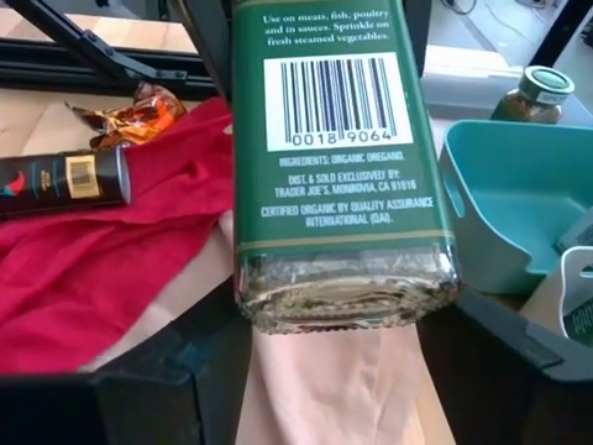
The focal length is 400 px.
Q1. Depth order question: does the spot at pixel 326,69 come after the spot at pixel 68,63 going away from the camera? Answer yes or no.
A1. No

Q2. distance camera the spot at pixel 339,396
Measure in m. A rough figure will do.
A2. 0.26

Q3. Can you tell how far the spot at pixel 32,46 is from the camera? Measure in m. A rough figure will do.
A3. 0.44

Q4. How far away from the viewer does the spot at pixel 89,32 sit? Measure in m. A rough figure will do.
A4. 0.41

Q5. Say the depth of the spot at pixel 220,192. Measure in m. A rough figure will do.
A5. 0.34

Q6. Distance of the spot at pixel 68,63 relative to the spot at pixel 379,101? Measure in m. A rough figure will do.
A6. 0.47

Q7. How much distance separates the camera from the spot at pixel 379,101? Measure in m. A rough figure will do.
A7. 0.08

